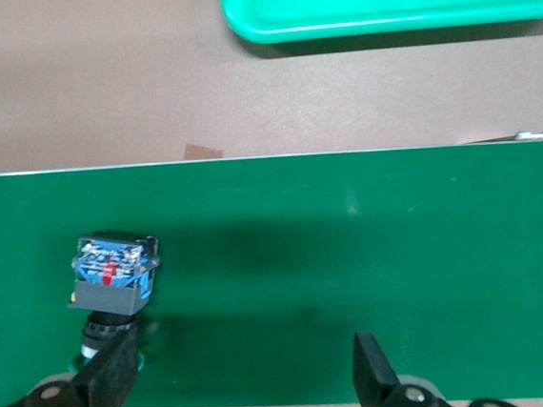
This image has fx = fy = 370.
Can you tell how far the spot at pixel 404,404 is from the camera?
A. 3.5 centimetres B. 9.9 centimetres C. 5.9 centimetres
B

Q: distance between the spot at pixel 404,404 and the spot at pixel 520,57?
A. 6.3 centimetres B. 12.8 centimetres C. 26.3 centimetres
C

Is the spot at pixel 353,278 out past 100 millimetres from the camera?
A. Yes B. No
A

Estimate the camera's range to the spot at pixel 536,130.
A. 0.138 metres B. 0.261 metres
B

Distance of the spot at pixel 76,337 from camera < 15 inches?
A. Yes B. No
A

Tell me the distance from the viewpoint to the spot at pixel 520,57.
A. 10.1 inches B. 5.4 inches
A

